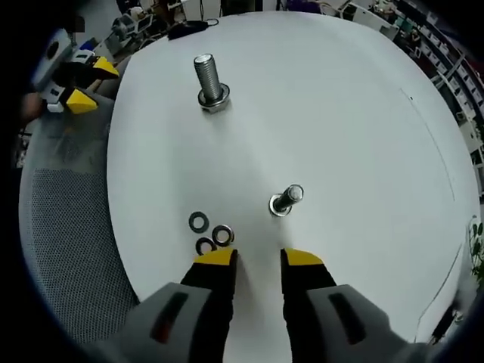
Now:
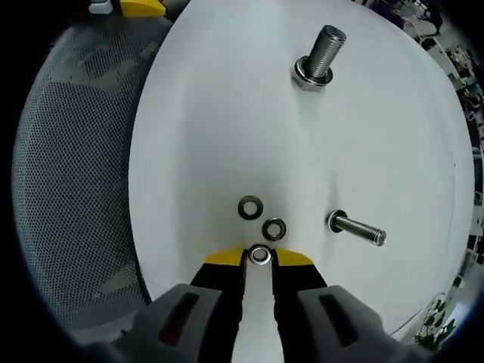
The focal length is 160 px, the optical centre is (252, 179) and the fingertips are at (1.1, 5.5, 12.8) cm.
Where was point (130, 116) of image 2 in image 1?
[104, 185]
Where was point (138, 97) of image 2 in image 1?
[105, 169]
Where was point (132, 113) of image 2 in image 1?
[105, 182]
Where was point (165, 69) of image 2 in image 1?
[118, 142]
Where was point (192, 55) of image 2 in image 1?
[132, 125]
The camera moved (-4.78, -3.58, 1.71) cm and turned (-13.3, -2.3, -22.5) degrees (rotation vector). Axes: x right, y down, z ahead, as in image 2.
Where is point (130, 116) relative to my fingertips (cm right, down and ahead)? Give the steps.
Same point in image 1: (104, 185)
Lens distortion: too large to triangulate
Depth by eye ≈ 13.4 cm
Right of the camera ≈ -14.2 cm
Down from the camera ≈ -7.4 cm
Offset = (right, down, depth) - fingertips = (-14.2, -7.4, 13.4) - (1.1, 5.5, 12.8) = (-15.3, -12.9, 0.6) cm
Between the fingers? no
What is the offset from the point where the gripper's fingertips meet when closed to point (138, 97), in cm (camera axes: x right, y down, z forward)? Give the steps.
Same point in image 1: (105, 169)
Lens distortion: too large to triangulate
Depth by eye ≈ 13.4 cm
Right of the camera ≈ -13.6 cm
Down from the camera ≈ -9.9 cm
Offset = (right, down, depth) - fingertips = (-13.6, -9.9, 13.4) - (1.1, 5.5, 12.8) = (-14.7, -15.4, 0.6) cm
Between the fingers? no
